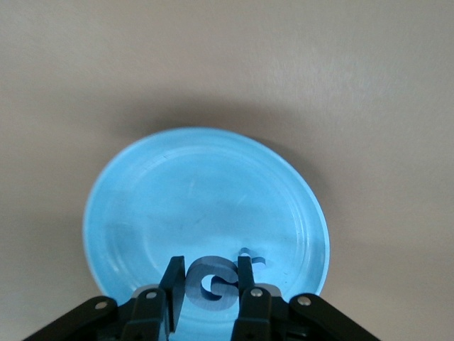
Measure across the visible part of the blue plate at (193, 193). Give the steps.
Physical span ≈ 18.6 cm
Edge pixels: (84, 217), (321, 212)
Span in the image = √((321 - 84)² + (217 - 212)²) = 237 px
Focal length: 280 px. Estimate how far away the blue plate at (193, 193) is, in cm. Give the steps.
Distance from the camera = focal length × physical span / span in the image = 280 × 18.6 / 237 = 22.0 cm
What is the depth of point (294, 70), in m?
0.201
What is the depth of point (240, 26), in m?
0.198
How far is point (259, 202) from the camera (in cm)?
22.4
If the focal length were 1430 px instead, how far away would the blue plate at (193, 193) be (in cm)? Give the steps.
Distance from the camera = focal length × physical span / span in the image = 1430 × 18.6 / 237 = 112.2 cm
